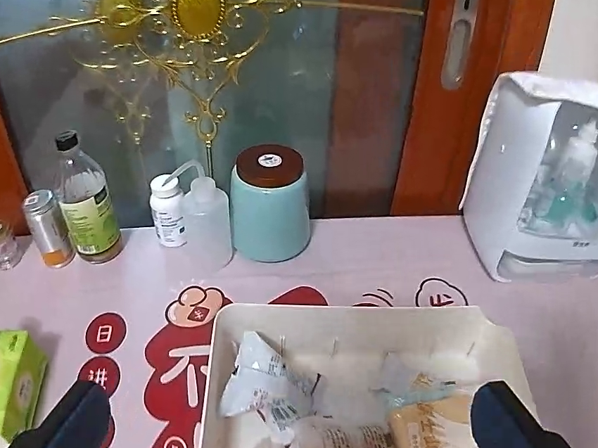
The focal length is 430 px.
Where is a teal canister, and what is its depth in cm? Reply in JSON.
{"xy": [266, 180], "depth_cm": 52.6}
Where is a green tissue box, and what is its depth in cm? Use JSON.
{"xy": [13, 370], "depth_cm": 39.1}
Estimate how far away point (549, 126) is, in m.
0.41
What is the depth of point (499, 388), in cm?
9.9
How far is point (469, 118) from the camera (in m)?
0.59
